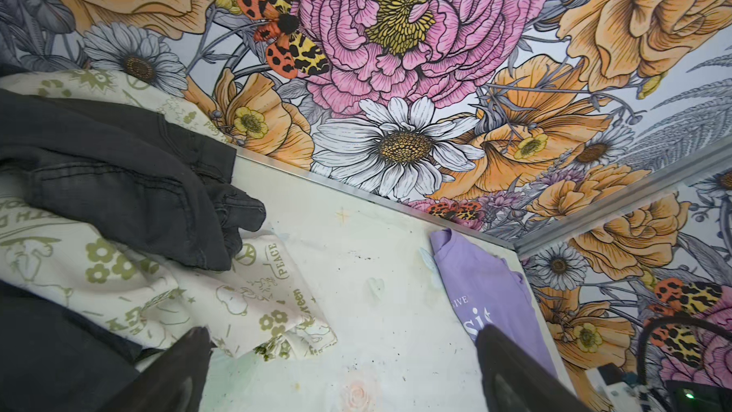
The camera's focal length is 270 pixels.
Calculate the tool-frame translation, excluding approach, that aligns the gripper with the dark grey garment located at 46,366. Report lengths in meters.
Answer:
Left 0.180 m, down 0.079 m.
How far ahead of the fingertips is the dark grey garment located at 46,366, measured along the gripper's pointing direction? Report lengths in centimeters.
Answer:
4.4 cm.
